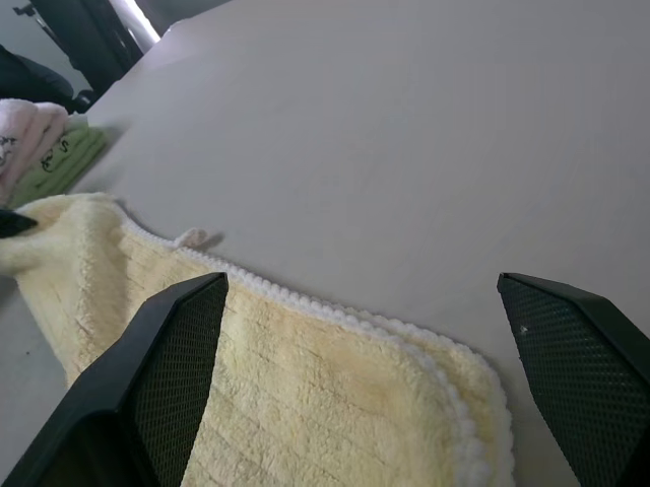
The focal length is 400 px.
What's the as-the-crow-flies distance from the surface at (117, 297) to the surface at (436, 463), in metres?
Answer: I get 0.214 metres.
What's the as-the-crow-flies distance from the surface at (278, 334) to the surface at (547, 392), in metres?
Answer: I get 0.129 metres.
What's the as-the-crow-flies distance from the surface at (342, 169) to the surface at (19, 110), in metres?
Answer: I get 0.410 metres.
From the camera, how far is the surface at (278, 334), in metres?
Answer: Depth: 0.191 metres.
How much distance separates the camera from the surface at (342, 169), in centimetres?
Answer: 25.2 centimetres.
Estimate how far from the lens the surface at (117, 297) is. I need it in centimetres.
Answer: Looks like 25.5 centimetres.
